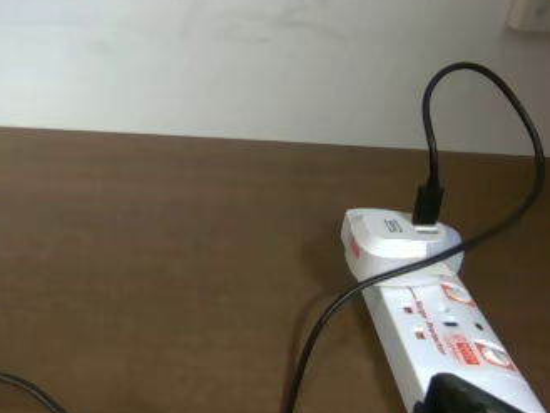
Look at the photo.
Relative to the camera, the spot at pixel 290,179 sits at a depth of 22 inches.
The camera sees the spot at pixel 251,91 at a depth of 24 inches.
Given the spot at pixel 432,398 and the spot at pixel 5,9, the farther one from the lens is the spot at pixel 5,9.
